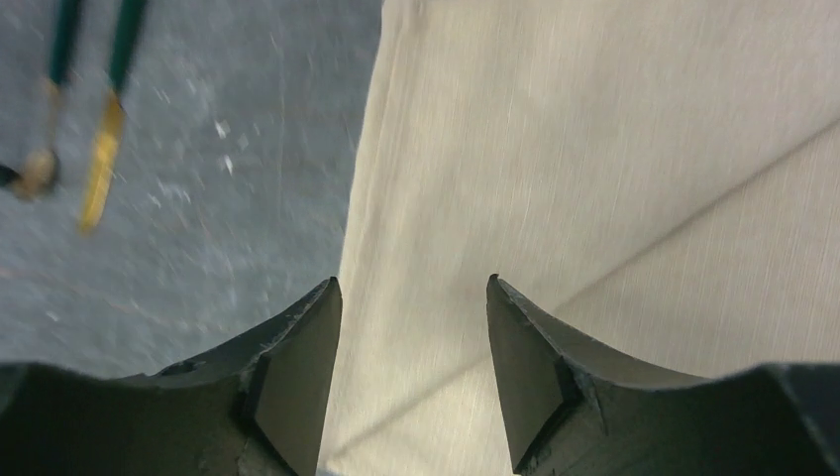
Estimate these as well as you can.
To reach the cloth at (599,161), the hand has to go right.
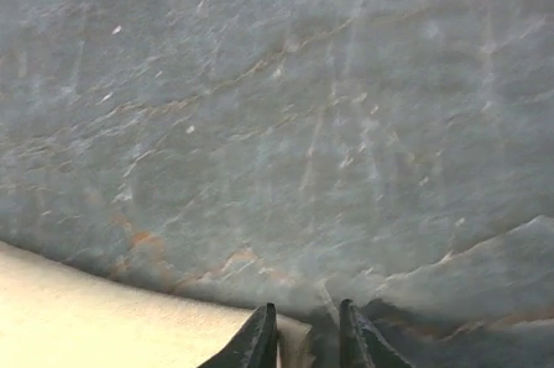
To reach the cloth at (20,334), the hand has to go left.
